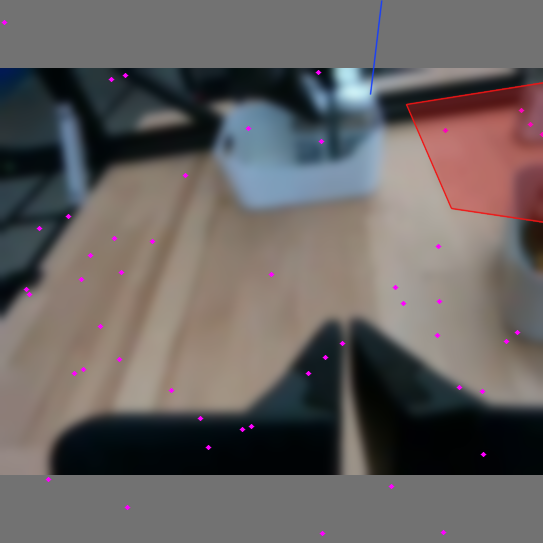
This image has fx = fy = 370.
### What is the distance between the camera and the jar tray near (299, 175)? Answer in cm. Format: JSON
{"estimate_cm": 43.2}

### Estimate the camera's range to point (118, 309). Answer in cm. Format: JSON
{"estimate_cm": 41.0}

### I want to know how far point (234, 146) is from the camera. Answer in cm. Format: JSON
{"estimate_cm": 50.9}

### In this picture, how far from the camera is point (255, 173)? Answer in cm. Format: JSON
{"estimate_cm": 43.7}

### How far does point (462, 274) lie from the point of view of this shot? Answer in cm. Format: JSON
{"estimate_cm": 33.2}

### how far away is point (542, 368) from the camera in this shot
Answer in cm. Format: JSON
{"estimate_cm": 25.7}

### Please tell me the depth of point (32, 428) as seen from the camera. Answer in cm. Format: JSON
{"estimate_cm": 33.3}

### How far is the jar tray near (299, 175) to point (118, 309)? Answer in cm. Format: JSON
{"estimate_cm": 25.1}

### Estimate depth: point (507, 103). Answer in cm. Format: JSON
{"estimate_cm": 50.9}

